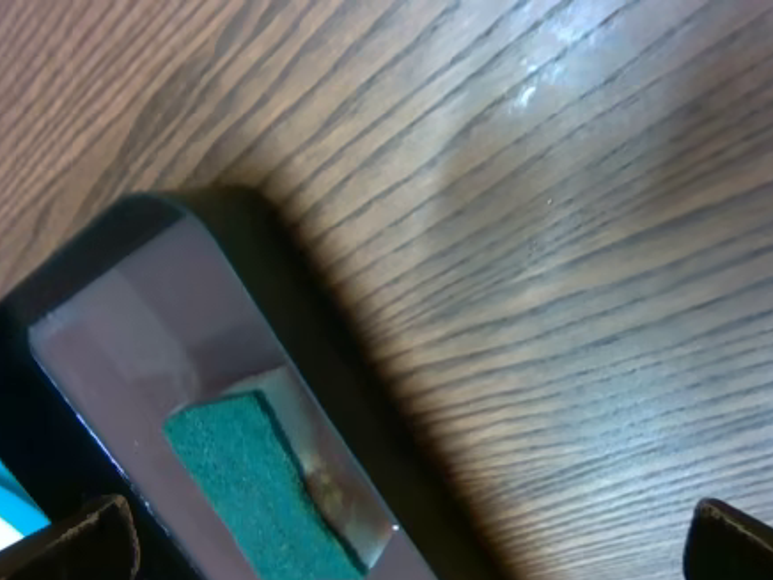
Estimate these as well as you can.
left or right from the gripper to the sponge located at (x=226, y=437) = left
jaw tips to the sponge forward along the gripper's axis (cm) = 11.2
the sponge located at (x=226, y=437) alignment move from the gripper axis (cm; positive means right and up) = (-7.2, -6.4)
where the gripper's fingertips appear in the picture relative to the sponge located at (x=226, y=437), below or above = below
